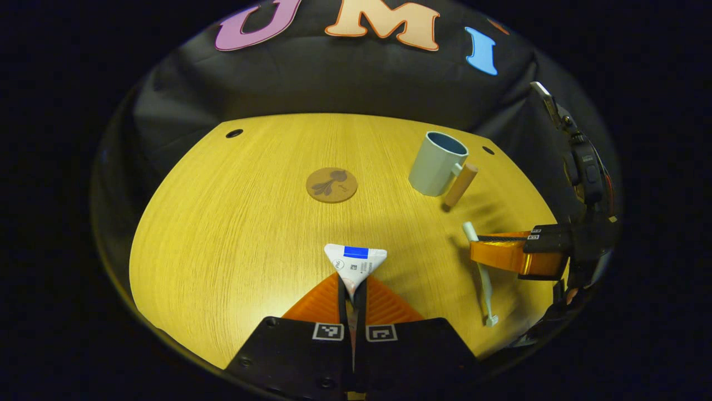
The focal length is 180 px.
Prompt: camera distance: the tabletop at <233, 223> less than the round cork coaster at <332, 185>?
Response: Yep

